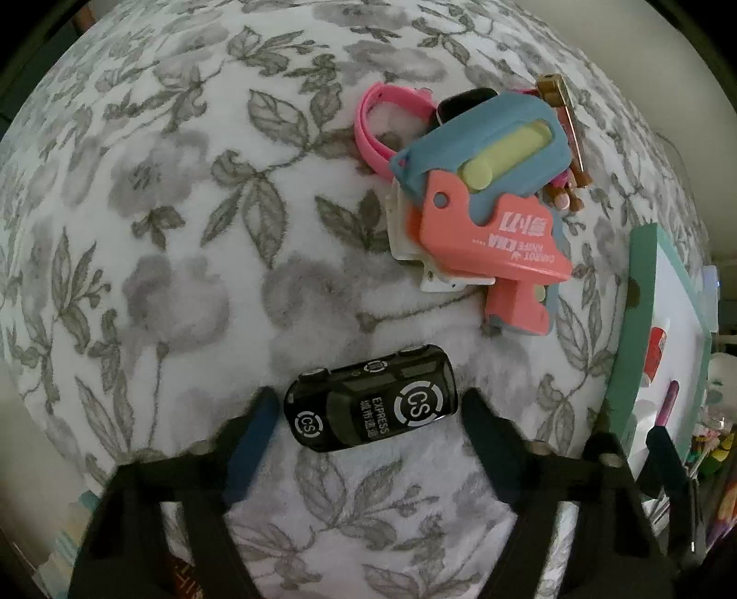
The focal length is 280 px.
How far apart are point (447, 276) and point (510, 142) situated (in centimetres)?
5.6

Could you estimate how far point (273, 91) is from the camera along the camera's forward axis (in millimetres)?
117

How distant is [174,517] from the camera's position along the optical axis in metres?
0.104

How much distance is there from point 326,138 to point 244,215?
0.183ft

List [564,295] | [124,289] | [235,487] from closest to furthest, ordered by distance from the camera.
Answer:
[235,487] < [124,289] < [564,295]

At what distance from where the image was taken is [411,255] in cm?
11.2

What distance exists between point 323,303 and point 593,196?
8.19 inches

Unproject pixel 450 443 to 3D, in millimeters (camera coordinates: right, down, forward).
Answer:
(42, 64, 129)

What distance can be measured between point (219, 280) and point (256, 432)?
6.7 centimetres

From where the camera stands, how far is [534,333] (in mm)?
118

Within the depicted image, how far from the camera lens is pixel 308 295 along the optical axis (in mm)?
120

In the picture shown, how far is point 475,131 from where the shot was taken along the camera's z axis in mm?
74

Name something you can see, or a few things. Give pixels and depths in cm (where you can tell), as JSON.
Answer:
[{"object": "gold patterned bar", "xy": [550, 90]}, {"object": "pink strap", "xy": [373, 124]}, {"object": "black toy car", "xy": [371, 400], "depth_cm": 10.0}]

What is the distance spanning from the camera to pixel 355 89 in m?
0.123

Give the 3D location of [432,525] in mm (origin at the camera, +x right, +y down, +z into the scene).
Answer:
(37, 120, 127)

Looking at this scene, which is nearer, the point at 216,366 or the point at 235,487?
the point at 235,487

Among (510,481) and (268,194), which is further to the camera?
(268,194)

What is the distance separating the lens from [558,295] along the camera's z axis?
0.140 meters
